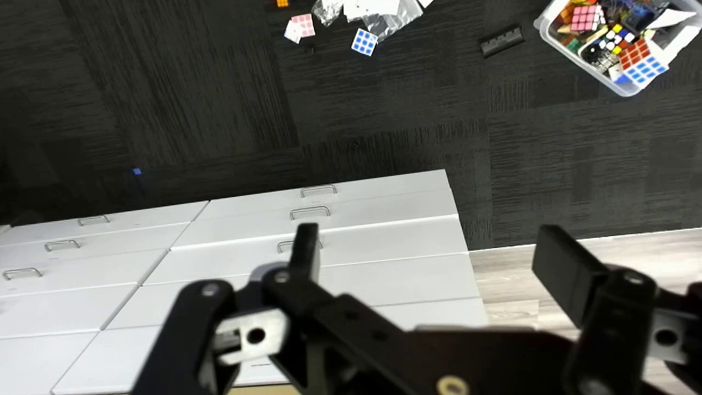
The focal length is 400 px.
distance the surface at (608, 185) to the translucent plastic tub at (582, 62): 1.6 ft
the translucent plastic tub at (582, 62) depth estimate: 3.5 ft
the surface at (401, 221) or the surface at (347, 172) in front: the surface at (401, 221)
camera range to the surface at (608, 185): 4.5 ft
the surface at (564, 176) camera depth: 4.4 ft
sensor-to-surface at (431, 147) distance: 4.4 ft
